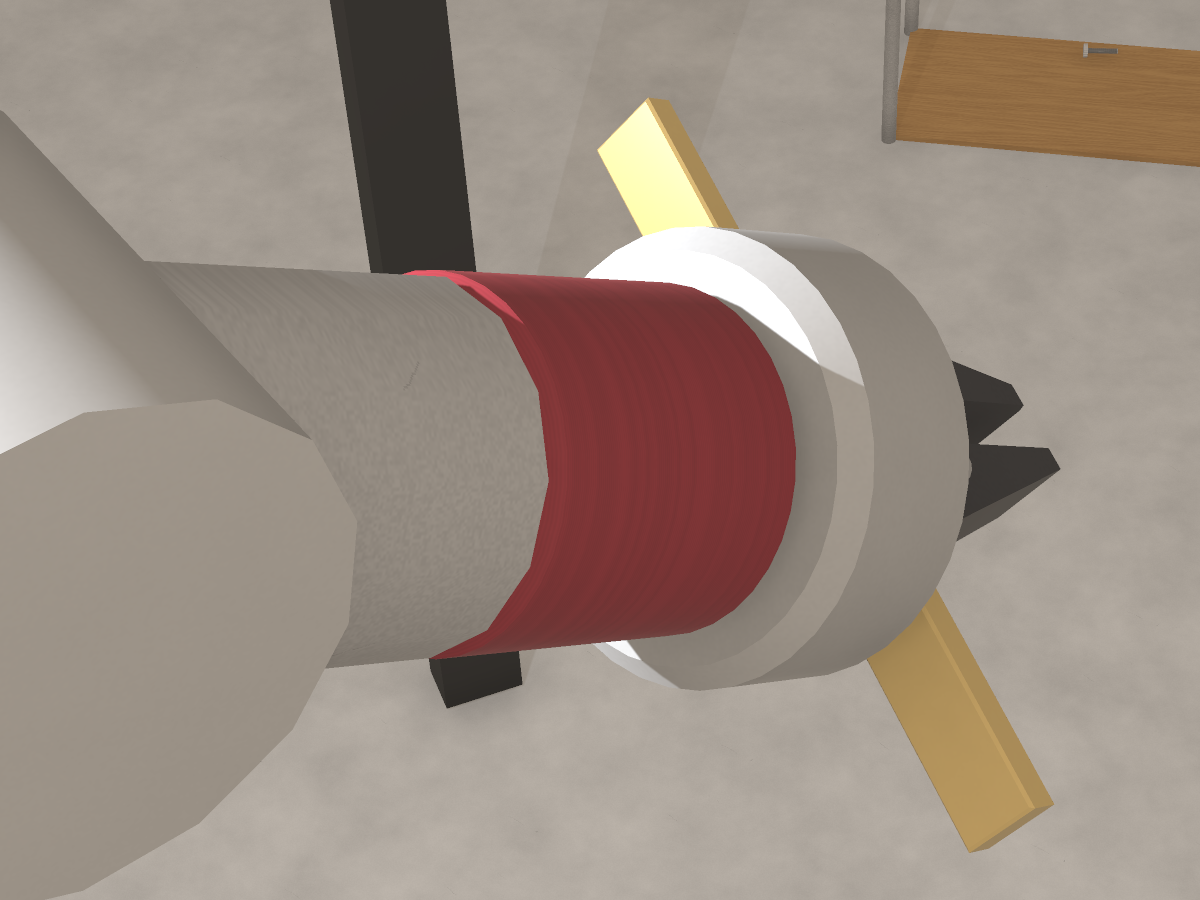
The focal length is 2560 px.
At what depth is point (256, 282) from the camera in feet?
0.966

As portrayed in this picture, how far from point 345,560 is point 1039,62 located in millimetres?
2066

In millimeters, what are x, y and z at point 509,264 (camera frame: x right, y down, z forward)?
(-75, -153, 2113)

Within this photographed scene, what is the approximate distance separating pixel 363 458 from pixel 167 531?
42mm

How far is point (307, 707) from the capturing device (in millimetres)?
1787

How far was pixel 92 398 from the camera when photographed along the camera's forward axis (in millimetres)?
238

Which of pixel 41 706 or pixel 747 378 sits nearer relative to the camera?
pixel 41 706

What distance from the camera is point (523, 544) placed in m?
0.311

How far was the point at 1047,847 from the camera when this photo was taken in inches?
65.81

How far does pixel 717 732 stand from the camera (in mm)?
1753

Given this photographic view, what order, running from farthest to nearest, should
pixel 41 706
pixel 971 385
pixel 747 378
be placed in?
pixel 971 385 → pixel 747 378 → pixel 41 706

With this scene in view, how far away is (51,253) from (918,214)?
1.908m

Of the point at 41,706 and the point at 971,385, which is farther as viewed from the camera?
the point at 971,385

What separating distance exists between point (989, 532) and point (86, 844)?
5.372 ft

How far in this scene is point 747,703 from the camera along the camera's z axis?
1.770m

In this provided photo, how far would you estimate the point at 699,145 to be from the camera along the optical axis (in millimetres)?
2212

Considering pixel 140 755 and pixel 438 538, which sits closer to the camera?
pixel 140 755

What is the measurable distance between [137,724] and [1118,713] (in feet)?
5.064

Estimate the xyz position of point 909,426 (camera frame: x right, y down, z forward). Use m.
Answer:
(0.043, -0.003, 0.352)

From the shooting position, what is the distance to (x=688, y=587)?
0.340 meters

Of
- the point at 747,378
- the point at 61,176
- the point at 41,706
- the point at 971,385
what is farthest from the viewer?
the point at 971,385

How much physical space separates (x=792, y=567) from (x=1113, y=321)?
5.651 feet

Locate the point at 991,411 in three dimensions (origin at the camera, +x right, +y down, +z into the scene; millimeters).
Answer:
(64, -6, 421)
